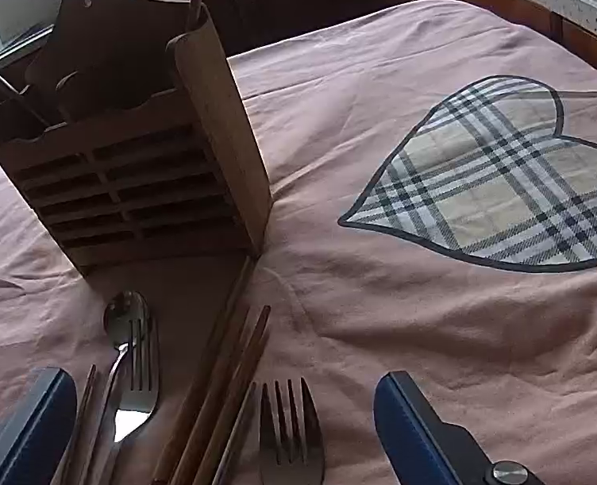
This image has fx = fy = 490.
Which lies at the greater depth: the wooden utensil holder at pixel (133, 170) or point (571, 393)? Answer: wooden utensil holder at pixel (133, 170)
Between point (200, 420) and the spoon at pixel (125, 336), how much farther out is the latter in cm? Answer: 5.3
Is point (504, 361) in front of point (101, 18), as seen from the camera? Answer: yes
Is point (435, 132) more than 20 cm from where the picture was taken? Answer: yes
How far does the camera sit from point (480, 348) in cm? Answer: 20.6
At what distance from the camera does point (548, 189) appear in cm? Answer: 26.0
Say how far point (548, 189) is from point (571, 393). Give it in cm. Answer: 12.9
